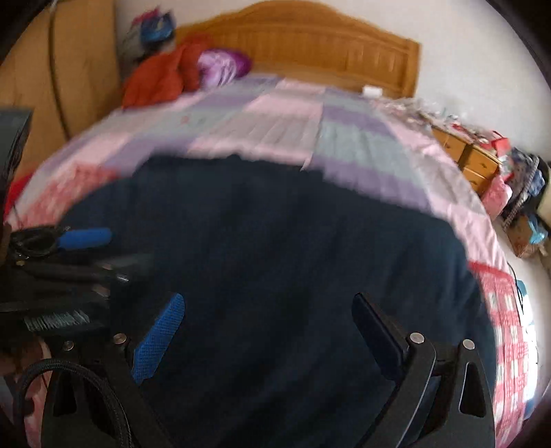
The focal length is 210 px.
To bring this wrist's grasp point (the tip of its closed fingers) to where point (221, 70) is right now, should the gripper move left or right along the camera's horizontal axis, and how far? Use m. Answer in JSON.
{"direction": "left", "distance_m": 0.322}

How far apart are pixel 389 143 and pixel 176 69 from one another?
1.190m

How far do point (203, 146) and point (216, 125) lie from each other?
16.5 cm

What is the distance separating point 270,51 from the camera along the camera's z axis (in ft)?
3.896

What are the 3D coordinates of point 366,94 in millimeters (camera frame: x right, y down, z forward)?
(694, -1009, 1207)

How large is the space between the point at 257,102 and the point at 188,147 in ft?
1.604

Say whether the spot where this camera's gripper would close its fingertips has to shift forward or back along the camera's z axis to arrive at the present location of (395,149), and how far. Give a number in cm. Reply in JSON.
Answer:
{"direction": "forward", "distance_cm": 44.9}

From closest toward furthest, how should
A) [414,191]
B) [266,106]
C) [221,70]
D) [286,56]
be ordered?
1. [414,191]
2. [266,106]
3. [221,70]
4. [286,56]

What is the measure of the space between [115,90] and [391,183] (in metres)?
2.309

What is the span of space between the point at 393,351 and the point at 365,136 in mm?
717

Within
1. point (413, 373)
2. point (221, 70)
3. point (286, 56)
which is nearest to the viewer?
point (413, 373)

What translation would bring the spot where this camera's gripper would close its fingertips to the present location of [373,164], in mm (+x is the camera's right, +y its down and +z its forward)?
(262, -212, 355)

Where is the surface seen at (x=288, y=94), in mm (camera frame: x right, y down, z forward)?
(90, -731, 958)

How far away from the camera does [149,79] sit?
0.856 m

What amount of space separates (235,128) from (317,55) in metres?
1.210

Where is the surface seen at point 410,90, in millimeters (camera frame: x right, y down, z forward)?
(1047, -1071, 1075)

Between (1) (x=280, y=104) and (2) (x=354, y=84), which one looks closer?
(1) (x=280, y=104)

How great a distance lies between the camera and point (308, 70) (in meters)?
1.246

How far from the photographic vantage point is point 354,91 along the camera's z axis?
1.261m

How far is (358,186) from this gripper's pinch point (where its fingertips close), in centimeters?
35.5

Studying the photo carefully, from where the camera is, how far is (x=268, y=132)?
0.569 meters

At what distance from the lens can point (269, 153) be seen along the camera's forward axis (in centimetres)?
47.9

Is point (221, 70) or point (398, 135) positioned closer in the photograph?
point (398, 135)

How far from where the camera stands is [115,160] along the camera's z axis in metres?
0.479

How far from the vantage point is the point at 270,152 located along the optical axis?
1.591 feet

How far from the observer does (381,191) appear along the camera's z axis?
403 mm
